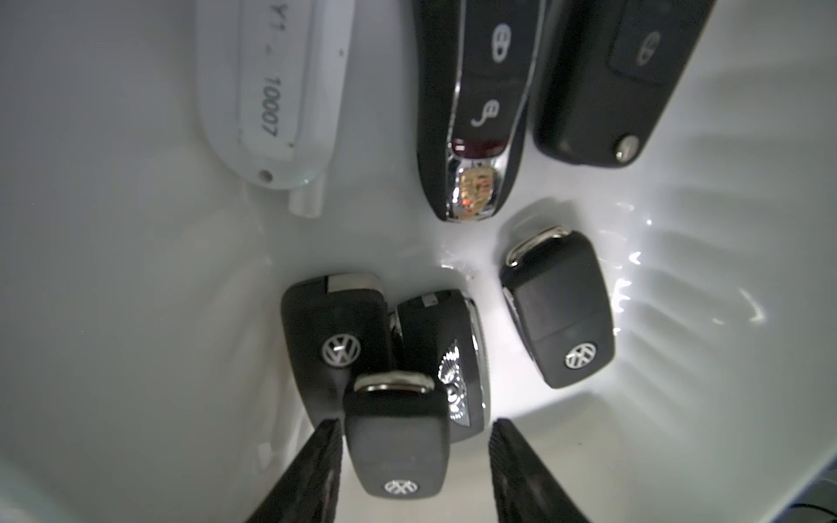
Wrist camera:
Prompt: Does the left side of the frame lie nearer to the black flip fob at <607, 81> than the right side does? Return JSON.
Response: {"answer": "no"}

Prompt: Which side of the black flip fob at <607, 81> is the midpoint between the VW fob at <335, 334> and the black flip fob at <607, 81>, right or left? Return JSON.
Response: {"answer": "left"}

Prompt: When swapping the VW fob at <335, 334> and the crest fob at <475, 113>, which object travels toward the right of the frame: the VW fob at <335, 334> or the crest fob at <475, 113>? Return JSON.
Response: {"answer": "the VW fob"}

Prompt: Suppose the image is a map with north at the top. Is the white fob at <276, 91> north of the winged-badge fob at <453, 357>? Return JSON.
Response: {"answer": "yes"}

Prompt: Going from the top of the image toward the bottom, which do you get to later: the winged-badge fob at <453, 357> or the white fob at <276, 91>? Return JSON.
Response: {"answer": "the winged-badge fob"}

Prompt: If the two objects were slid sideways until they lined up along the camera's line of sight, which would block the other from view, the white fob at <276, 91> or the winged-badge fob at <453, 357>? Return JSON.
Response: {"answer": "the white fob"}

